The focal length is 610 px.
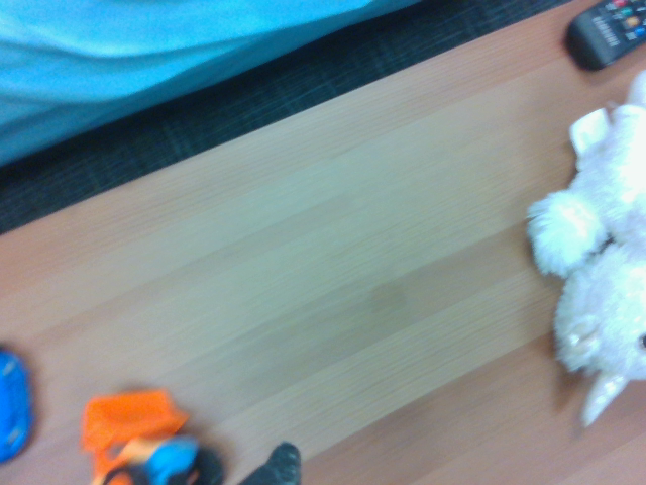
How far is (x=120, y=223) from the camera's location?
1.426 feet

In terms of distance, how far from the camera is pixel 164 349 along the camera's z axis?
0.42 m

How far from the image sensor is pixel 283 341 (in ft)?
1.39

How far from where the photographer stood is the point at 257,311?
428 mm

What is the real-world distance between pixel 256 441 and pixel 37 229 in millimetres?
210

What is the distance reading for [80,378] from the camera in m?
0.41

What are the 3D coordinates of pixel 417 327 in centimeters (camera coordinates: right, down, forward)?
(6.6, 6.4, 43.3)

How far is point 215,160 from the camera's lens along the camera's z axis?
0.45m

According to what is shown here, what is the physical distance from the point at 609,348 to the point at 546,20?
10.41 inches

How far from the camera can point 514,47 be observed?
1.591 ft

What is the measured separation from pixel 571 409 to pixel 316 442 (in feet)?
0.58

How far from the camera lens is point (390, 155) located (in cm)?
46.0

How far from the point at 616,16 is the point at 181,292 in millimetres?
377

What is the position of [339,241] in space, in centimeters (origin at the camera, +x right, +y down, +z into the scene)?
(1.1, 0.4, 44.3)

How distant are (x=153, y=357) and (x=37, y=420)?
3.28 inches

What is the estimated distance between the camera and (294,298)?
0.43 metres

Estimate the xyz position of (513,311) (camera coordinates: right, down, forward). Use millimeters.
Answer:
(135, 54, 440)

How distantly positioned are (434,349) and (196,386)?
0.545ft
